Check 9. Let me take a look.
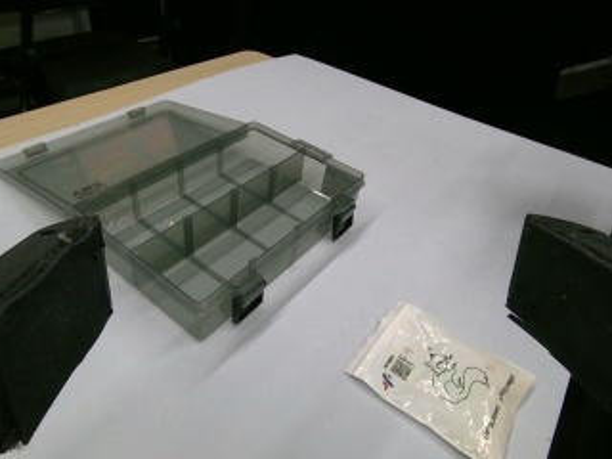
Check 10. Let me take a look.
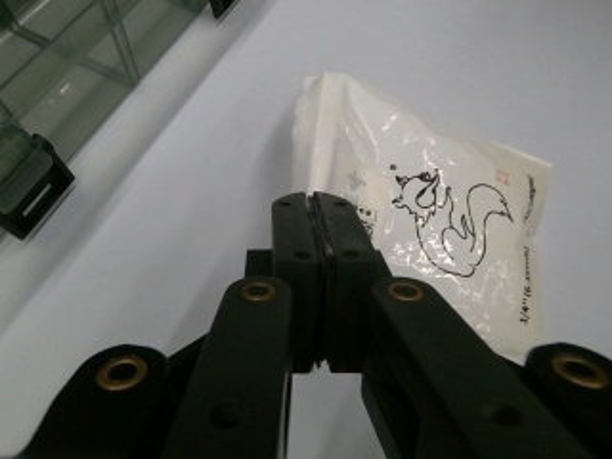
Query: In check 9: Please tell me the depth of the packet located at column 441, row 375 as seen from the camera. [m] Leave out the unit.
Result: 0.270
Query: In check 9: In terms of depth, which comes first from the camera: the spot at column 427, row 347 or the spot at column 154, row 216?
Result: spot at column 427, row 347
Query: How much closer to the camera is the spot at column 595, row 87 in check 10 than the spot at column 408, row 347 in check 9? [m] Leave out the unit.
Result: 0.098
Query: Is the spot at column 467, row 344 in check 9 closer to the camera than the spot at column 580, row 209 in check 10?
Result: no
